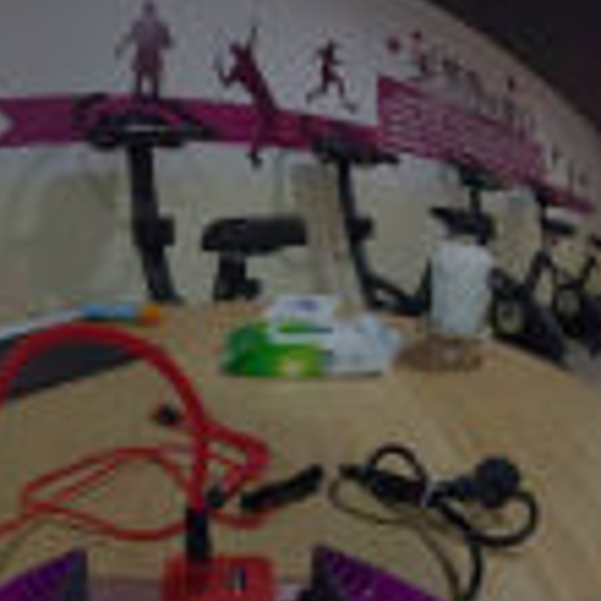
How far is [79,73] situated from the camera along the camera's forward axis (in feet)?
5.731

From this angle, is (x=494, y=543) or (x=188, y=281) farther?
(x=188, y=281)

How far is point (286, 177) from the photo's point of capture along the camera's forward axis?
2488mm

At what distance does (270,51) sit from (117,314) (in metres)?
2.064

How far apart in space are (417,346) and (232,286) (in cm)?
75.2

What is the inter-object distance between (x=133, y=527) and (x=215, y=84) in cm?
225.8

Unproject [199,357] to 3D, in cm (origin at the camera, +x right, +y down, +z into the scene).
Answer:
(-12.7, 7.2, 59.2)

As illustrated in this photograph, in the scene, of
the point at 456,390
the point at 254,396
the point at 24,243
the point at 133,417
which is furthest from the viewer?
the point at 24,243

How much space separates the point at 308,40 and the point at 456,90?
1433 millimetres

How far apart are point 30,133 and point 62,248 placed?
1.740 ft

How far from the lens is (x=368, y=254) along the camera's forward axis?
293.5 centimetres

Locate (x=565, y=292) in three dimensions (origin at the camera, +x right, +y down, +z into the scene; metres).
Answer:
(2.448, -0.171, 3.869)

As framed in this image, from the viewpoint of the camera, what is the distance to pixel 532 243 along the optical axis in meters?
4.215

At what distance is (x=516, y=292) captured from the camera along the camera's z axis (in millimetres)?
2930

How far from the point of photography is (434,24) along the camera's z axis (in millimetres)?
3069

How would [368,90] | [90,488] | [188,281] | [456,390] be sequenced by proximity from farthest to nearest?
[368,90]
[188,281]
[456,390]
[90,488]

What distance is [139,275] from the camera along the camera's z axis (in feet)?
6.876

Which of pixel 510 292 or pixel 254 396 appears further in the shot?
pixel 510 292

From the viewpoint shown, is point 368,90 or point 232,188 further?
point 368,90

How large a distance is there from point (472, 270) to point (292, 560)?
45.9 centimetres

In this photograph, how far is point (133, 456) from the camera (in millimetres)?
341

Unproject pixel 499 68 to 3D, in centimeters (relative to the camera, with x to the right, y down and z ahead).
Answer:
(191.4, -215.5, 367.9)

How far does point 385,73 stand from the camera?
110.62 inches
